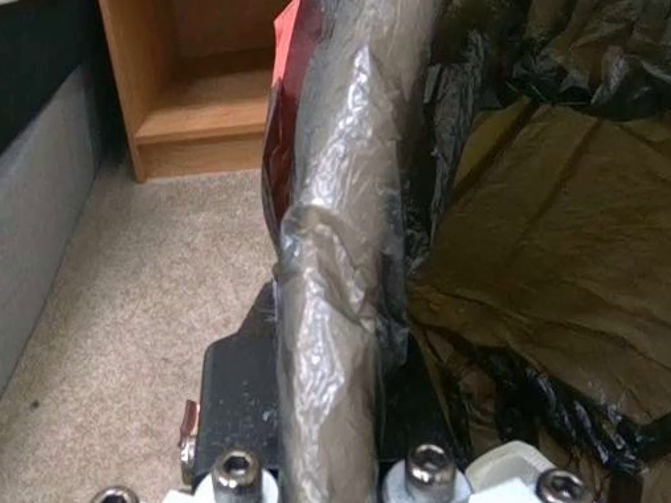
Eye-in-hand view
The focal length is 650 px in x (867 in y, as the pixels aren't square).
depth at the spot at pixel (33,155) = 0.835 metres
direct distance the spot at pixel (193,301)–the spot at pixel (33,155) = 0.280 metres
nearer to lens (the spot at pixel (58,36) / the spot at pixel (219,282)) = The spot at pixel (219,282)
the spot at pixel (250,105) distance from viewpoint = 1.127 metres
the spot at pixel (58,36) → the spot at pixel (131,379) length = 0.461 metres
